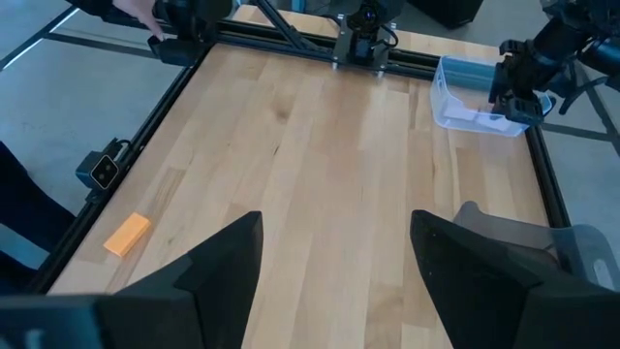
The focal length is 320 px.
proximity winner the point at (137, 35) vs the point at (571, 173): the point at (571, 173)
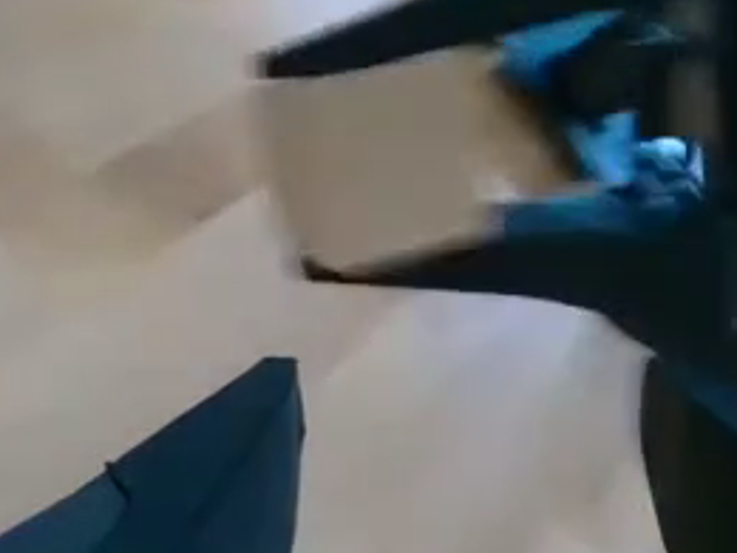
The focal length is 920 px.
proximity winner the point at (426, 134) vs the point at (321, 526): the point at (426, 134)
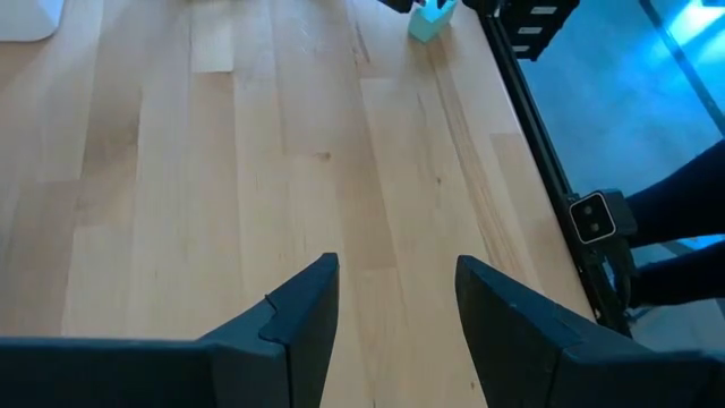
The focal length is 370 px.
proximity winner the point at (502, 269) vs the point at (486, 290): the point at (486, 290)
